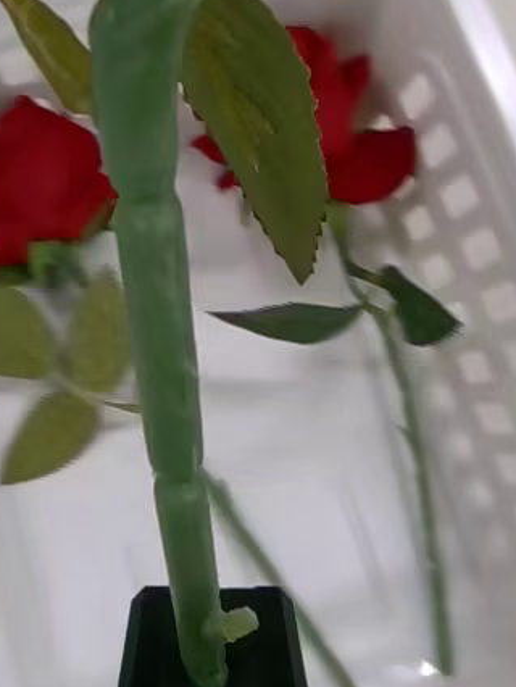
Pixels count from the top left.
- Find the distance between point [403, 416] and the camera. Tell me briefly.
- Point [403, 416] appears at a camera distance of 12.9 inches.
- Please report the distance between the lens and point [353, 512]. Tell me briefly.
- The photo places point [353, 512] at a depth of 12.5 inches.
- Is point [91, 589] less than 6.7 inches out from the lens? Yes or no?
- no
